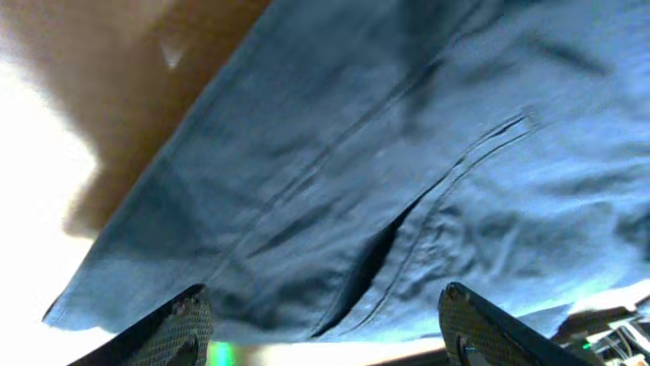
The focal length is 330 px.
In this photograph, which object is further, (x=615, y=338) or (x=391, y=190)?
(x=615, y=338)

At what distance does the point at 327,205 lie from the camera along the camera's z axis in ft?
0.42

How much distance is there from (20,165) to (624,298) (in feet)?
2.43

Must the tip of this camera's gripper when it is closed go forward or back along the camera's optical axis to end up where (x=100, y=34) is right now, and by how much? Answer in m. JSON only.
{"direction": "back", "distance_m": 0.024}

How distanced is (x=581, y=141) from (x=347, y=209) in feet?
0.40

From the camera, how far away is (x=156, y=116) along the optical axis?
8.8 cm

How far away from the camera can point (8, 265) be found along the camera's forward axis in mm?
105

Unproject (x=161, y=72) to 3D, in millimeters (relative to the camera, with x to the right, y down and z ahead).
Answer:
(-41, -27, 81)

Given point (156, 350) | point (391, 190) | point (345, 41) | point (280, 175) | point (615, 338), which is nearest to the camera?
point (156, 350)

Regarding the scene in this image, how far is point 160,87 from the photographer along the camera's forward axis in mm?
83

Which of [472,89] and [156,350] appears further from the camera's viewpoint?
[472,89]

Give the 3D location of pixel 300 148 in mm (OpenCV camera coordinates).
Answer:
(-9, -11, 106)

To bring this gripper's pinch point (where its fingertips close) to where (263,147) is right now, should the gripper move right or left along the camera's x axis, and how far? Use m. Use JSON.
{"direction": "left", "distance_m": 0.018}

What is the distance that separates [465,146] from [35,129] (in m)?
0.14

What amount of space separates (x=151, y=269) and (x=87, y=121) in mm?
56

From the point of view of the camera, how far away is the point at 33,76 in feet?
0.24

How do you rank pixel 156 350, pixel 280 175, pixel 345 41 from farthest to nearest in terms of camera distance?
pixel 280 175
pixel 345 41
pixel 156 350

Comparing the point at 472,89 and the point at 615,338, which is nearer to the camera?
the point at 472,89

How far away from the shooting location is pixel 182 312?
0.08 m

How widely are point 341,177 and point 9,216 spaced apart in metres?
0.10

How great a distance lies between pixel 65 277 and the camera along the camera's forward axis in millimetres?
116

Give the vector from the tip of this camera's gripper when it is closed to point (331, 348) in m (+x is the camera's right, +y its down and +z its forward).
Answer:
(0.004, 0.092, 0.157)

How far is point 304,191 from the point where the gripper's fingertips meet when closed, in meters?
0.04

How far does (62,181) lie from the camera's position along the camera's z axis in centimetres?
9.1

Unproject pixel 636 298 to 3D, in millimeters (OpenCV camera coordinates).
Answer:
(534, 198, 565)

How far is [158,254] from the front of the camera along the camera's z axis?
4.42 inches
